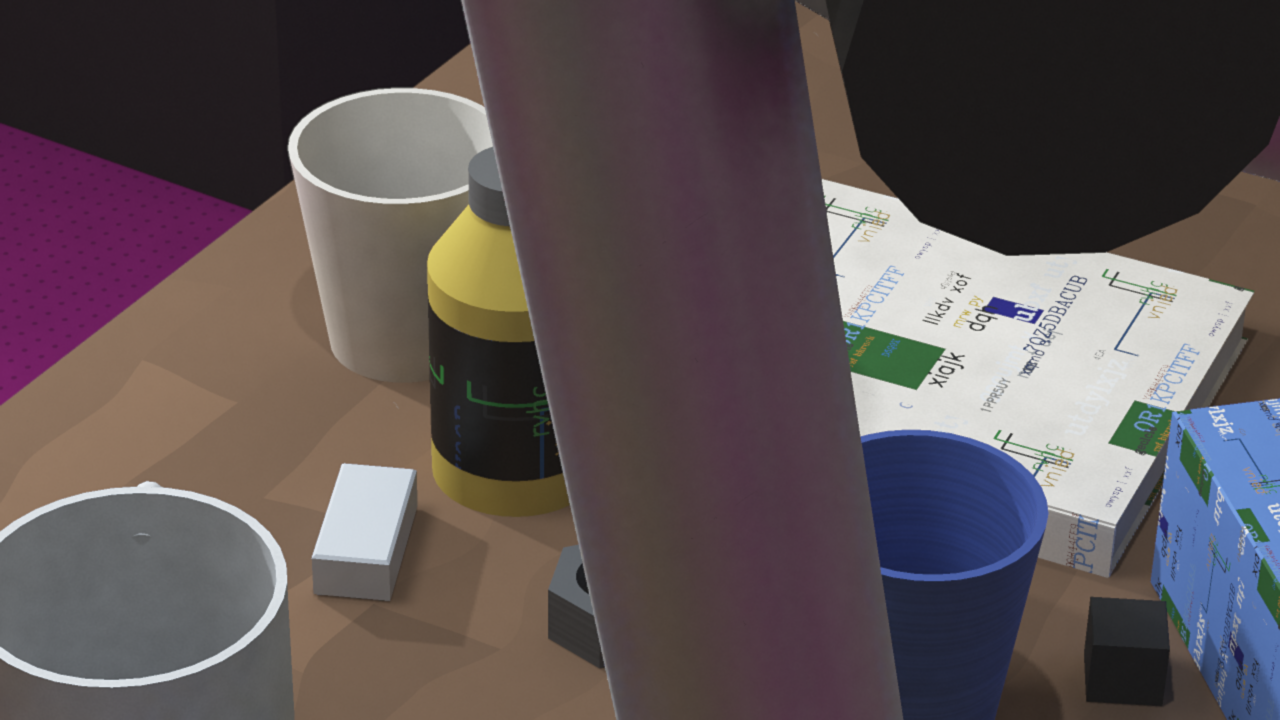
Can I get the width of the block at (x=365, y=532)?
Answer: My estimate is 2.8 cm.
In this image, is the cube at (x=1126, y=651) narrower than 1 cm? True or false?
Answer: False.
